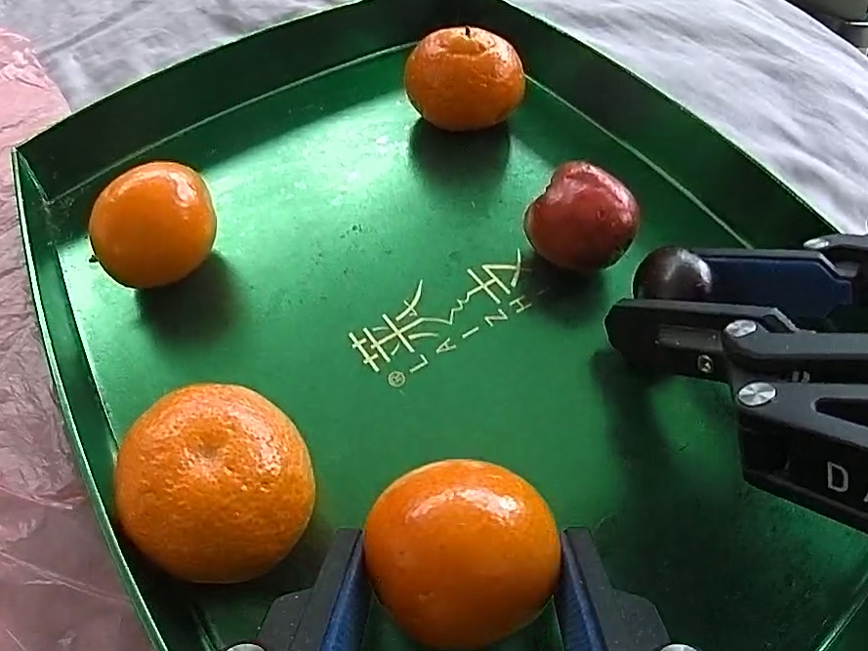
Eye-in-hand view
Operator: The apple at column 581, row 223 wider than 0.04 metres?
Robot: no
Operator: To be centred horizontally in the shot, must the apple move to the right or to the left?
Robot: left
Operator: in the photo, does the smooth orange at column 462, row 72 have to go down or up to get to the apple?
Robot: down
